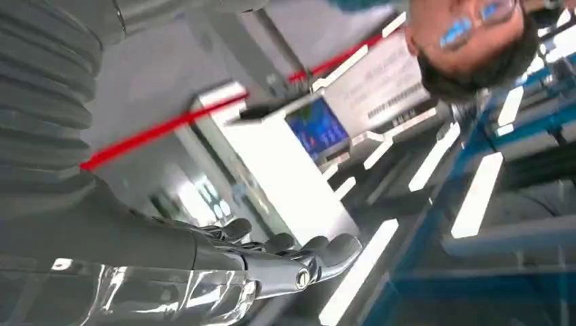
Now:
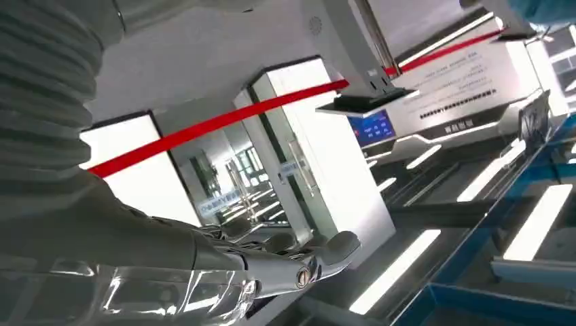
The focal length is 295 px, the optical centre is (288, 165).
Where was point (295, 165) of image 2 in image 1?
[245, 184]
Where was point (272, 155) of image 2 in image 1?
[221, 178]
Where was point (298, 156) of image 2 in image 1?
[246, 175]
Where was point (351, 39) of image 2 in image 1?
[244, 50]
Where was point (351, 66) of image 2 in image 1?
[248, 75]
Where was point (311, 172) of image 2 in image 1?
[261, 189]
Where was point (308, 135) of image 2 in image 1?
[253, 152]
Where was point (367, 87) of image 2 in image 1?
[267, 94]
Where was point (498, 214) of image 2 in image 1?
[446, 194]
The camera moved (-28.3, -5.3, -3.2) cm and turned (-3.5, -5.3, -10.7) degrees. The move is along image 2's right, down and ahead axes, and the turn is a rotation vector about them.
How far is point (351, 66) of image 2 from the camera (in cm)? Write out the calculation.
Same point in image 1: (248, 75)
Lens distortion: small
Without the rotation = (248, 75) rotated by (3.5, 5.3, 10.7) degrees = (294, 52)
Disparity in x = 294 - 351 = -57 px
Pixels from centre = 294 - 288 = 6 px
Depth = (focal length * move right - pixels from centre * move ahead) / disparity = (295 * (-28.3) - 6 * (-3.2)) / (-57) = (-8348.5 - (-19.2)) / (-57) = -8329.3 / (-57) = 146.1 cm
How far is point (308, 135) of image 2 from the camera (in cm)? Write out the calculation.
Same point in image 1: (253, 152)
Lens distortion: small
Without the rotation = (253, 152) rotated by (3.5, 5.3, 10.7) degrees = (285, 130)
Disparity in x = 285 - 308 = -23 px
Pixels from centre = 285 - 288 = -3 px
Depth = (focal length * move right - pixels from centre * move ahead) / disparity = (295 * (-28.3) - (-3) * (-3.2)) / (-23) = (-8348.5 - 9.6) / (-23) = -8358.1 / (-23) = 363.4 cm
